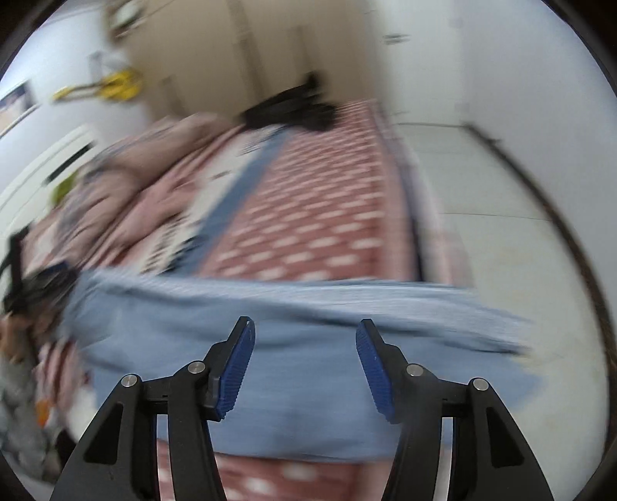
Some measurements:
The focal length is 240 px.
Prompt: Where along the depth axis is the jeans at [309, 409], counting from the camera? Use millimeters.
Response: Roughly 178 mm.

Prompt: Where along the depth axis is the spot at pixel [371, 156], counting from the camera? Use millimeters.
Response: Roughly 511 mm.

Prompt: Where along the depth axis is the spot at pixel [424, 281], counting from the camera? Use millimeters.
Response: Roughly 260 mm.

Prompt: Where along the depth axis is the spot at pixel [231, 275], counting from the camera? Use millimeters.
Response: Roughly 336 mm.

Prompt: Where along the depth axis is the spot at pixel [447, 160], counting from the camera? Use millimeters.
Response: Roughly 1430 mm.

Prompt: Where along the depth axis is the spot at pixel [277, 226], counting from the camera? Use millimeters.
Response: Roughly 394 mm.

